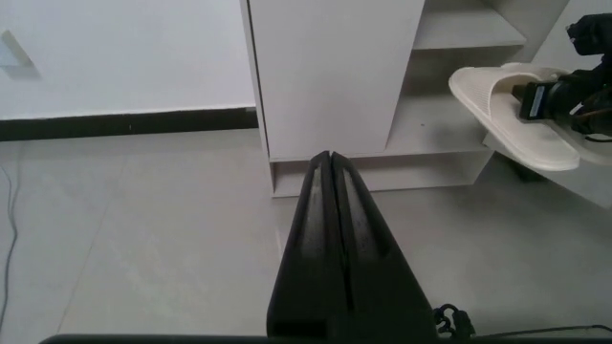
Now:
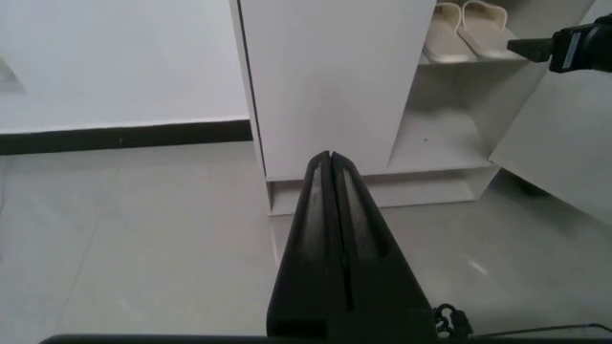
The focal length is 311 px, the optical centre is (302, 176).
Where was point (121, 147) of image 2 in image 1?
[131, 133]
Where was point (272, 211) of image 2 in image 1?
[275, 193]
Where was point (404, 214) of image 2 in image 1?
[400, 198]
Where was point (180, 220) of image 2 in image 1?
[187, 201]
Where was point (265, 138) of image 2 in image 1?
[269, 118]
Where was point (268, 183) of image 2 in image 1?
[271, 165]
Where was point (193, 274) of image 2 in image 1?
[200, 251]
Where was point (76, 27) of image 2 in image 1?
[91, 16]
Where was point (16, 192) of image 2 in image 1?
[32, 175]
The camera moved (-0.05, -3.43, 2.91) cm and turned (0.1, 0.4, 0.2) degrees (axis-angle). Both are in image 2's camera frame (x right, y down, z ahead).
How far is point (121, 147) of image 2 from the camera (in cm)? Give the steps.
Same point in image 1: (131, 133)
Lens distortion: small
Corrected for the turn = (131, 133) rotated by (-0.1, -0.4, -0.2) degrees = (128, 134)
Disparity in y = 134 - 147 = -13 px
Pixels from centre = 134 - 176 = -42 px
Depth = (focal length * move down - pixels from centre * move ahead) / disparity = (311 * (-3.43) - (-42) * 2.91) / (-13) = (-1066.73 - (-122.22)) / (-13) = -944.51 / (-13) = 72.7 cm
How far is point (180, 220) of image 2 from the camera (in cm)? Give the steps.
Same point in image 1: (187, 201)
Lens distortion: small
Corrected for the turn = (187, 201) rotated by (-0.1, -0.4, -0.2) degrees = (185, 202)
Disparity in y = 202 - 220 = -18 px
Pixels from centre = 202 - 176 = 26 px
Depth = (focal length * move down - pixels from centre * move ahead) / disparity = (311 * (-3.43) - 26 * 2.91) / (-18) = (-1066.73 - 75.66) / (-18) = -1142.39 / (-18) = 63.5 cm
